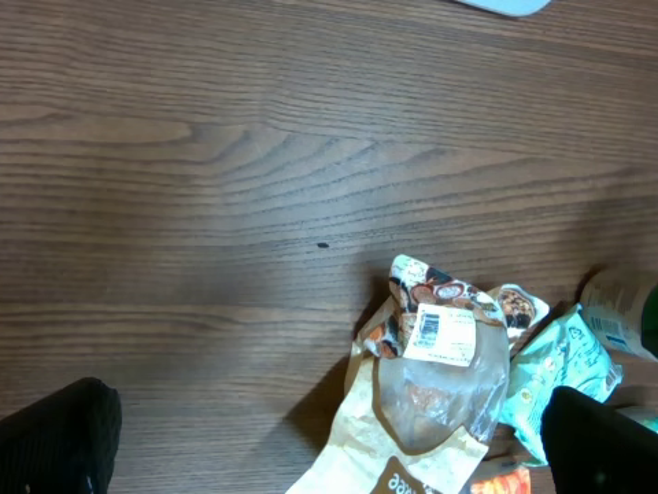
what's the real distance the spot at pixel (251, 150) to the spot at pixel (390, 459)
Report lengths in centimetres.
22.6 centimetres

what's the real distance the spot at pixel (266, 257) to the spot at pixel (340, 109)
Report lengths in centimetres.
11.9 centimetres

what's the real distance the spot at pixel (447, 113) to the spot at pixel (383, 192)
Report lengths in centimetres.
8.0 centimetres

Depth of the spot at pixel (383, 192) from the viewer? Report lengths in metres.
0.331 metres from the camera.

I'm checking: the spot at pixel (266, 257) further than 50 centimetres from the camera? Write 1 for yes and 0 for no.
0

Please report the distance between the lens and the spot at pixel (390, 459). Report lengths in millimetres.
Maybe 287 millimetres.

